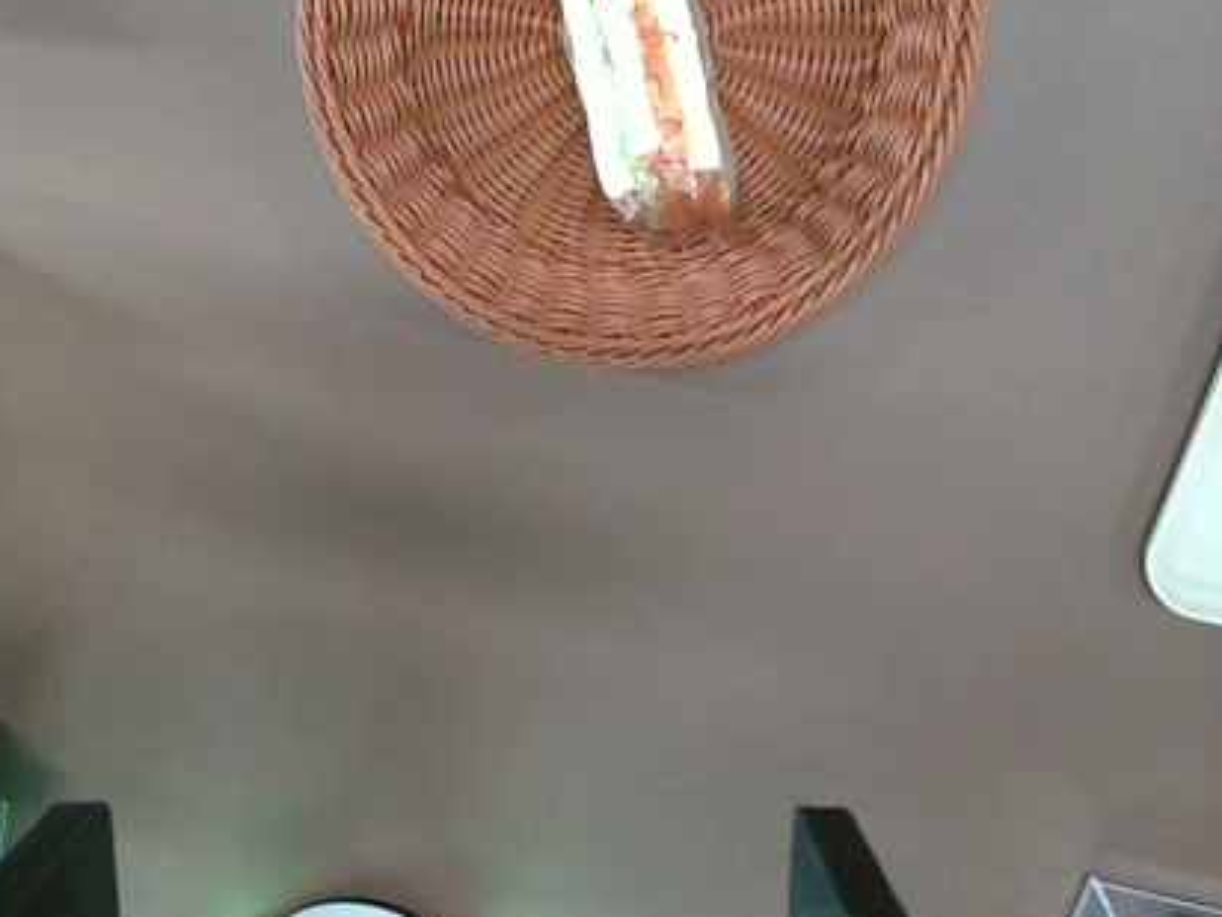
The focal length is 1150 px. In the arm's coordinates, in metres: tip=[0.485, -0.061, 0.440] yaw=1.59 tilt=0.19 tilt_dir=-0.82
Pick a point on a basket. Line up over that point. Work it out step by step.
Basket: pixel (455, 176)
Going straight down, the gripper lands at: (636, 322)
Gap right in the picture: about -0.090 m
Gap up in the picture: about 0.066 m
Picture right, in the arm's axes = (cos(yaw), sin(yaw)) = (cos(1.59), sin(1.59)) = (-0.019, 1.000)
Picture up, in the arm's axes = (-sin(yaw), cos(yaw)) = (-1.000, -0.019)
Move = gap right * picture right + gap up * picture up = -0.090 * (-0.019, 1.000) + 0.066 * (-1.000, -0.019) = (-0.064, -0.091) m
Target = tip + move = (0.485, -0.061) + (-0.064, -0.091) = (0.421, -0.152) m
Distance to move = sqrt((-0.064)^2 + (-0.091)^2) = 0.111 m
Lined up before moving (within 0.02 m)? 0.111 >= 0.02, so no
